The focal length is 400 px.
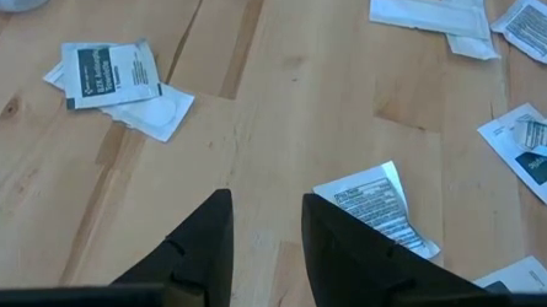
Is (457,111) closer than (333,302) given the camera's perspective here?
No

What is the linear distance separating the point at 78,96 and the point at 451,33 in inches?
10.41

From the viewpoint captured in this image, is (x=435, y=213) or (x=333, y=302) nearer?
(x=333, y=302)

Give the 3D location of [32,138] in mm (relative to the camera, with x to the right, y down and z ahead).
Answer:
(-138, -9, 215)

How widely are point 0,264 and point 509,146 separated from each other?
0.968 ft

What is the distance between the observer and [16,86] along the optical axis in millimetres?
228

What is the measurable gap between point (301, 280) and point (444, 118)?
14.3cm

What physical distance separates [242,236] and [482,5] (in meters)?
0.27

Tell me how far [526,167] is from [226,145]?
0.18 meters

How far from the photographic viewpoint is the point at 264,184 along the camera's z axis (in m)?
0.23

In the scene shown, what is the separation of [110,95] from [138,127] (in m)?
0.03

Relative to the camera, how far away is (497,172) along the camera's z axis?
25.2 centimetres

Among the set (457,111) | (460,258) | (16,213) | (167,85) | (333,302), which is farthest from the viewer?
(457,111)

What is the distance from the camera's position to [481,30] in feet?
1.01

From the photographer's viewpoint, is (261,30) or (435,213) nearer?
(435,213)

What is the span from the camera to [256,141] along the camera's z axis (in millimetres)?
237

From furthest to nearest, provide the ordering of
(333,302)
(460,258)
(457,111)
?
(457,111) → (460,258) → (333,302)

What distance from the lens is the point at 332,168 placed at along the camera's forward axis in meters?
0.24

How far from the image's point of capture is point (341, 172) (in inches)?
9.30

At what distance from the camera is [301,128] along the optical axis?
0.808ft

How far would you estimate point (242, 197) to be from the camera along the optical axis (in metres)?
0.22

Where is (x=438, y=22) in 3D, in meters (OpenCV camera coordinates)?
(0.122, -0.098, 0.306)

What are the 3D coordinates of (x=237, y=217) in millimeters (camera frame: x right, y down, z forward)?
(-20, 34, 214)
